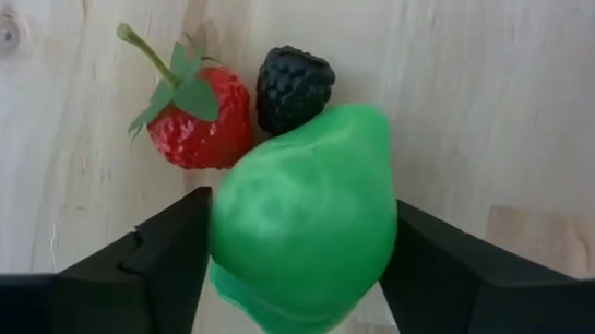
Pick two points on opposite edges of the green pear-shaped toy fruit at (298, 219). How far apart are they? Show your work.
Actual span ≈ 4.4 cm
Opposite edges: (212, 219), (396, 219)
Apparent span = 396 − 212 = 184 px
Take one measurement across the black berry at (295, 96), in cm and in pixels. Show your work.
Actual span ≈ 2.1 cm
Opposite edges: (256, 83), (325, 106)
Apparent span = √((325 − 256)² + (106 − 83)²) = 73 px
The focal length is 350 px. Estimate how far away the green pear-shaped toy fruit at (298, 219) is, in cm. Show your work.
Depth = focal length × actual span / apparent span = 350 × 4.4 / 184 = 8.4 cm
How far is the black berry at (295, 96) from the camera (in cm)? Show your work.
Depth = focal length × actual span / apparent span = 350 × 2.1 / 73 = 10.1 cm
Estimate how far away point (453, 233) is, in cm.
7.5
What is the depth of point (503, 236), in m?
0.121
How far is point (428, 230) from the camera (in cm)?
7.5
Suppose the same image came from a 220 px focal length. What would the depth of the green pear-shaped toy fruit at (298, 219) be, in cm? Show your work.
Depth = focal length × actual span / apparent span = 220 × 4.4 / 184 = 5.3 cm
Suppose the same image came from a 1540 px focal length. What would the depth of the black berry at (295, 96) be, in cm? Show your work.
Depth = focal length × actual span / apparent span = 1540 × 2.1 / 73 = 44.3 cm
